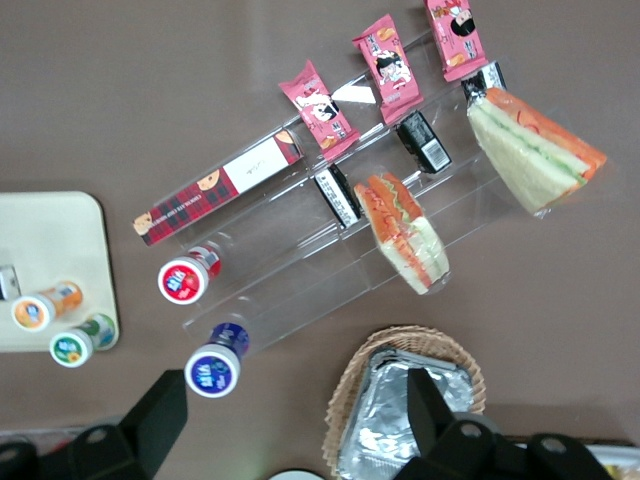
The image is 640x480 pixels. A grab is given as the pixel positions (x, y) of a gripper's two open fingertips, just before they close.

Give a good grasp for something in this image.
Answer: [[209, 168], [233, 208]]

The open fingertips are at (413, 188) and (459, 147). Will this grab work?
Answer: No

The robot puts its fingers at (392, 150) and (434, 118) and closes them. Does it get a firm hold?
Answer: Yes

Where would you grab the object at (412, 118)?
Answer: [[393, 148], [450, 147]]

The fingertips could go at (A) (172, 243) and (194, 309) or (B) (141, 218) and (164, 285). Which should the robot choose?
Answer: A

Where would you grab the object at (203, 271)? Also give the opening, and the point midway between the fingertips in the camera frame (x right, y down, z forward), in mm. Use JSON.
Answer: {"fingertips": [[169, 252], [209, 298]], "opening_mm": 76, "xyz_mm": [-169, 44, 484]}

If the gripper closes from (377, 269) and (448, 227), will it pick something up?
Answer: Yes

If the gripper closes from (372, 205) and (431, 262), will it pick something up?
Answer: No

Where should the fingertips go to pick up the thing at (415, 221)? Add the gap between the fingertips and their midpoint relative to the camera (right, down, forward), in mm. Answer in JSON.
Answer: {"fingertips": [[380, 267], [444, 227]], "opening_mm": 75, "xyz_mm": [88, 7, 385]}

